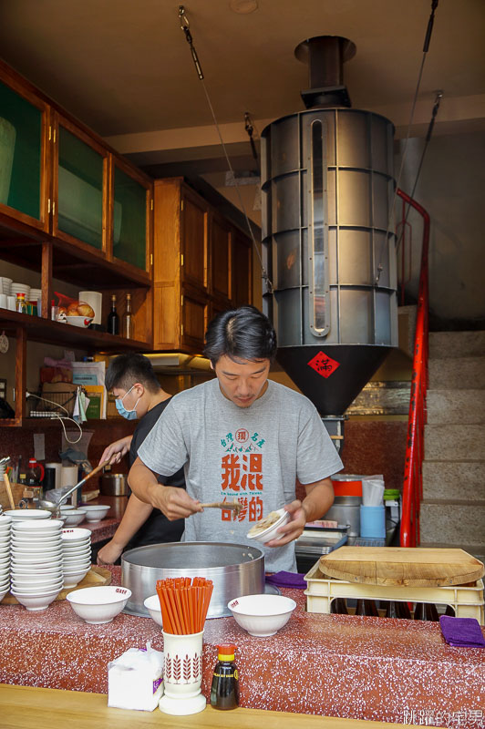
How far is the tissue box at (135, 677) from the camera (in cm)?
128.1
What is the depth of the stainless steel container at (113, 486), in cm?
458.6
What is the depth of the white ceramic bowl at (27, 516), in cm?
190.4
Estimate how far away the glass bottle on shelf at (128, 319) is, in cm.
451.2
